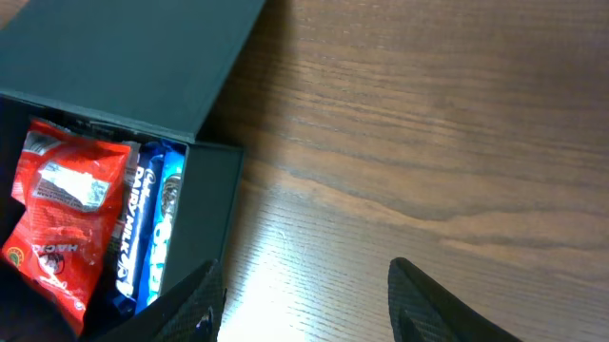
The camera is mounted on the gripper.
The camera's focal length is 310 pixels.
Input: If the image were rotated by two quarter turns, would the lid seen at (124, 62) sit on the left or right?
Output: right
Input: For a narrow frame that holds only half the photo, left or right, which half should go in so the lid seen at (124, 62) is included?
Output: left
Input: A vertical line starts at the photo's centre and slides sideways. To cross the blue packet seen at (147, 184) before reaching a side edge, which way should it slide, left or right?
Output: left
